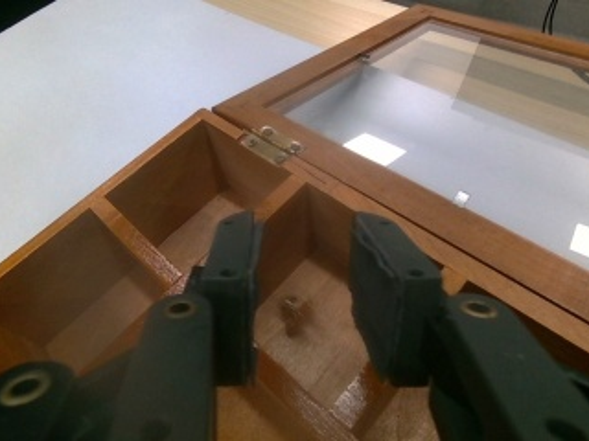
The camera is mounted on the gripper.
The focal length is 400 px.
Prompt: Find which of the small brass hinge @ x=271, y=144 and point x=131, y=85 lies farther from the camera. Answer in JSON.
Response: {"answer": "point x=131, y=85"}

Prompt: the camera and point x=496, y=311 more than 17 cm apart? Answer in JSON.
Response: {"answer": false}

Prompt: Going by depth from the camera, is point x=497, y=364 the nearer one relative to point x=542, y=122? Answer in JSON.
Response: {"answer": true}

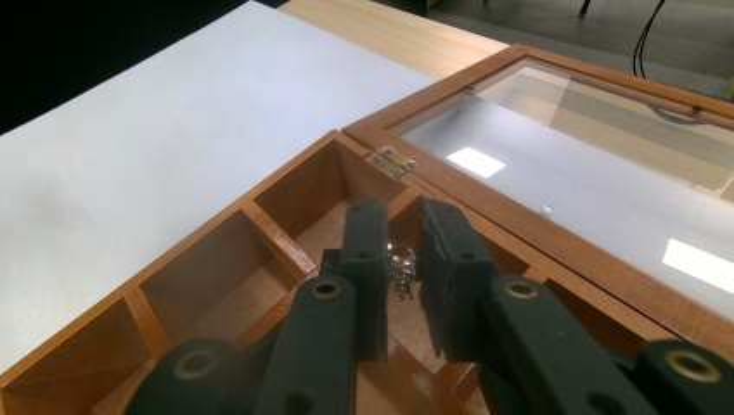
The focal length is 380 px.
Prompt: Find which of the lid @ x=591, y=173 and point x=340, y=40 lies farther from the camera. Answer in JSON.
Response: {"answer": "point x=340, y=40"}

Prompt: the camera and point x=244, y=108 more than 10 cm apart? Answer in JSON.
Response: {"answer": true}

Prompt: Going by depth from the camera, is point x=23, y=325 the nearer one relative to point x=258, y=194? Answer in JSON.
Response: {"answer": false}

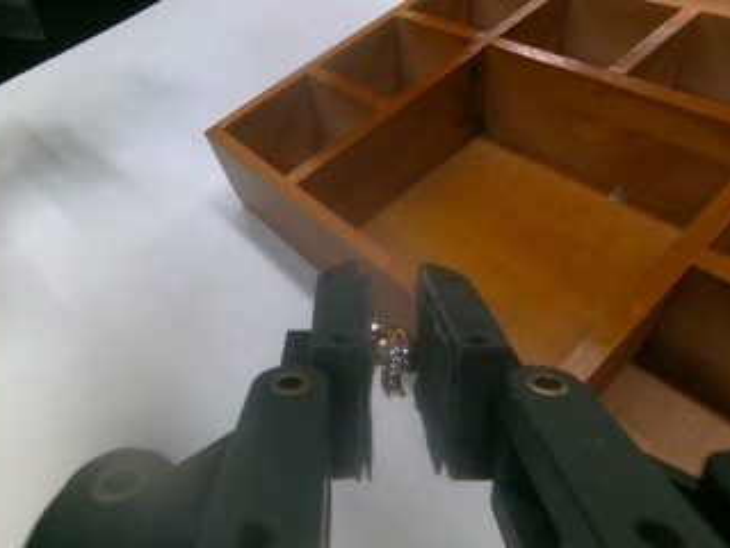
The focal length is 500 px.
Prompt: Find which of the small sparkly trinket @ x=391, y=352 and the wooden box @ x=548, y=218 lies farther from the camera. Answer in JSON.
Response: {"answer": "wooden box"}

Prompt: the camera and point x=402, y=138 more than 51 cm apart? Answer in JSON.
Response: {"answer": false}

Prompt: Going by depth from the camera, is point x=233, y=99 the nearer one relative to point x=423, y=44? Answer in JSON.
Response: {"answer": false}

